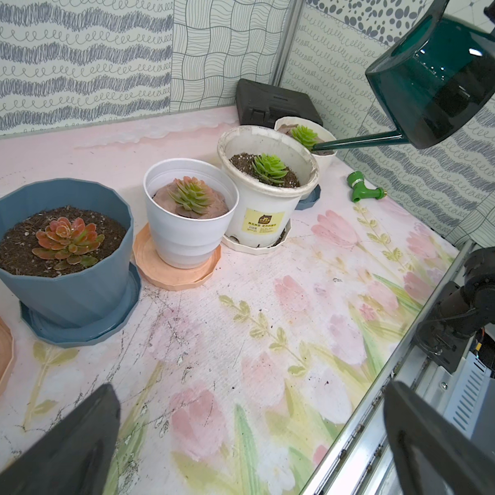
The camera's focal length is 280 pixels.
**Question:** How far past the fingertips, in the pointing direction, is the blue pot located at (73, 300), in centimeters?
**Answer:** That'd be 16.3 cm.

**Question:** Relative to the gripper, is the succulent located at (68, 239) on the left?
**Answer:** Yes.

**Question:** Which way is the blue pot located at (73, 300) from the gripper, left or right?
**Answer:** Left, no doubt.

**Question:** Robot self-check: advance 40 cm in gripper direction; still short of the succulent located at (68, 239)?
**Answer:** No.

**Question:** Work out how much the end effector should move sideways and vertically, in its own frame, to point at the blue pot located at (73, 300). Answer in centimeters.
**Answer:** It's 18.0 cm left and 8.9 cm down.

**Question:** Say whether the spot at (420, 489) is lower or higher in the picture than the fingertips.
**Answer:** In the picture, the spot at (420, 489) appears lower than the fingertips.

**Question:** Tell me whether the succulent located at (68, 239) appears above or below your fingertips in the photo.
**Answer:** In the photo, the succulent located at (68, 239) is above the fingertips.

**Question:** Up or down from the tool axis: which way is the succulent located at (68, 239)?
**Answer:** Go down.

